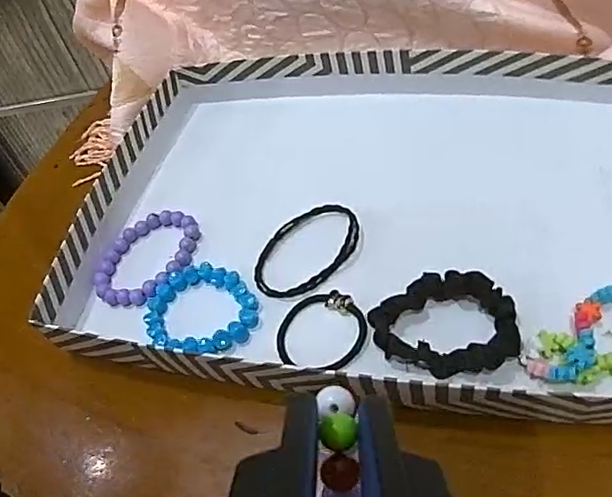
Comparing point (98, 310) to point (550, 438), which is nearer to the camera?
point (550, 438)

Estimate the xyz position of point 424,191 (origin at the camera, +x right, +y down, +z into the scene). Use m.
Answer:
(0.069, -0.034, 0.310)

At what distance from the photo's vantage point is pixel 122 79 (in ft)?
1.305

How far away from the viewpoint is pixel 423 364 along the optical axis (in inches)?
9.40

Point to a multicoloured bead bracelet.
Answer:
(338,431)

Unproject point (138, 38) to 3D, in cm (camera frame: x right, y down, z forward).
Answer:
(-13.3, -16.7, 39.6)

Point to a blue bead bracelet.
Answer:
(201,320)

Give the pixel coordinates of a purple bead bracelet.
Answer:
(144, 258)

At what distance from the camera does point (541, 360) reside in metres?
0.223

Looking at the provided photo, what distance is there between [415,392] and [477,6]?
0.874 ft

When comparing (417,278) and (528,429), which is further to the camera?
(417,278)

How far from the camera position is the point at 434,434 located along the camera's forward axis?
0.226m

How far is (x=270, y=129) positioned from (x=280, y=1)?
0.102 m

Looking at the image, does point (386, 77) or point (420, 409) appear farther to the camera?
point (386, 77)

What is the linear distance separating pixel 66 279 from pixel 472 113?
0.278 m

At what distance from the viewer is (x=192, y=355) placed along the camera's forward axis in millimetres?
239

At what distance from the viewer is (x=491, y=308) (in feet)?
0.805

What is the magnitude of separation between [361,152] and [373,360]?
145 mm

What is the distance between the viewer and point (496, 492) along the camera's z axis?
0.202m

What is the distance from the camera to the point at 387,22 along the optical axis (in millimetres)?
369

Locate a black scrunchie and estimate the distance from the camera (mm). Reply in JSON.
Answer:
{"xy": [442, 330], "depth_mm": 254}

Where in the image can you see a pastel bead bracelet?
(602,337)
